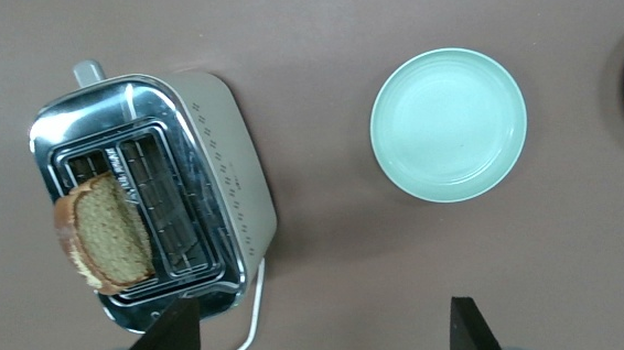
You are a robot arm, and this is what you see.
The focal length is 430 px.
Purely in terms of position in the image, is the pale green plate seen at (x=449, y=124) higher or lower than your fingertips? Higher.
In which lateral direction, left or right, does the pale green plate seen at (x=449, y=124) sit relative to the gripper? Right.
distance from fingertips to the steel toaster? 28.8 cm.
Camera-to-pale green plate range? 55.9 cm.
